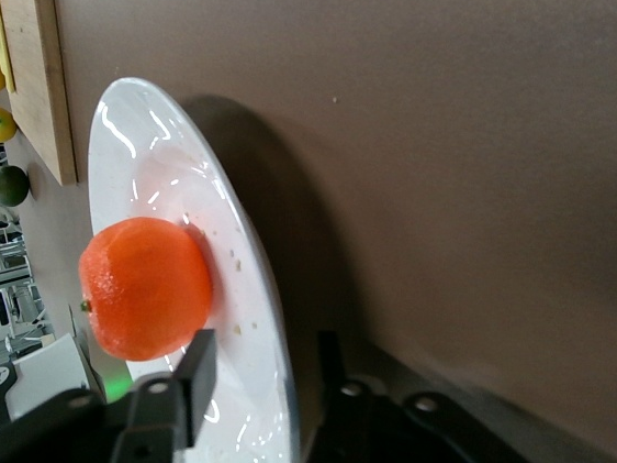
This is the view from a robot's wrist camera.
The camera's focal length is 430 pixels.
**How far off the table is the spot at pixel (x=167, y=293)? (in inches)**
1.3 inches

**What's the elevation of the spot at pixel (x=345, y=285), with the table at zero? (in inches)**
0.0 inches

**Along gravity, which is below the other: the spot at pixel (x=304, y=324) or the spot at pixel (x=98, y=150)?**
the spot at pixel (x=304, y=324)

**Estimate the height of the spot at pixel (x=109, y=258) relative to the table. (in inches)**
2.1 inches

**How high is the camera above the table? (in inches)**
3.9 inches

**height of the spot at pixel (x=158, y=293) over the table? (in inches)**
1.5 inches

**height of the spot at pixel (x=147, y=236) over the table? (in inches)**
1.3 inches

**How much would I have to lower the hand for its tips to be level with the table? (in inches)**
0.8 inches

